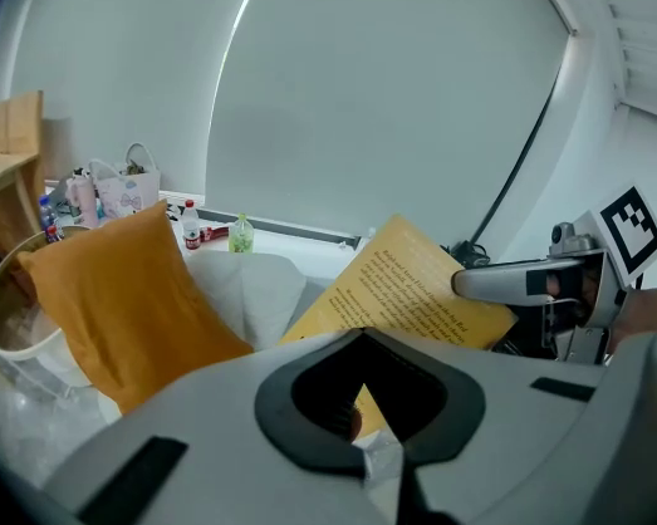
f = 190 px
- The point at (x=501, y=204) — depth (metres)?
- About 1.017 metres
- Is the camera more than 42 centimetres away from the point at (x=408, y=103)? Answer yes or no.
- Yes
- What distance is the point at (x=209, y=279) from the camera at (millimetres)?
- About 574 millimetres
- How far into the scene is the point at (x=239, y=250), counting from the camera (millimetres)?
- About 743 millimetres
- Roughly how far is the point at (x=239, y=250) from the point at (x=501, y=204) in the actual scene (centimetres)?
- About 170.3 centimetres
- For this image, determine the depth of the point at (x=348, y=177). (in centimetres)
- About 81.2 centimetres
